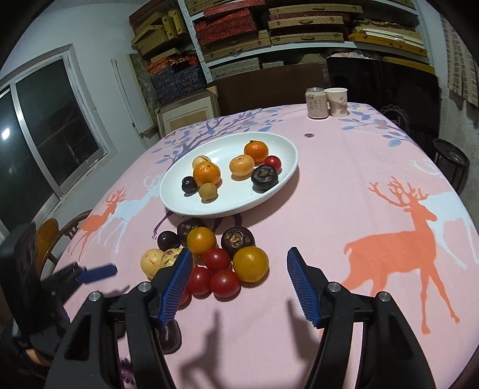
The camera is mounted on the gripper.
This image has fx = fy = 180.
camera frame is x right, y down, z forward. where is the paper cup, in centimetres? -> (27.4, -31.0, 40.6)
